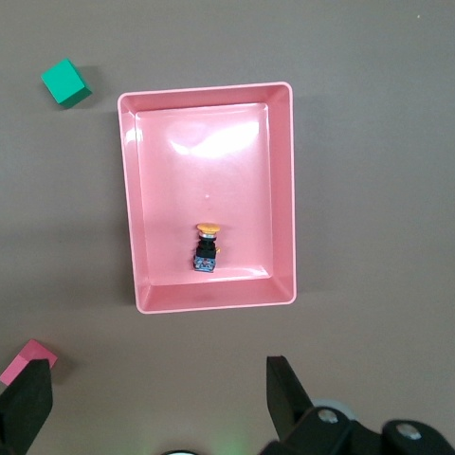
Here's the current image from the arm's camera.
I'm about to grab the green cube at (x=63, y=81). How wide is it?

5.1 centimeters

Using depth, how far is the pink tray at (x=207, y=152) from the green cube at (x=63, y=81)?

The distance is about 24.5 centimeters.

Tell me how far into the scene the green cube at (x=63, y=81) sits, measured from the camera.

I'd say 54.4 centimeters.

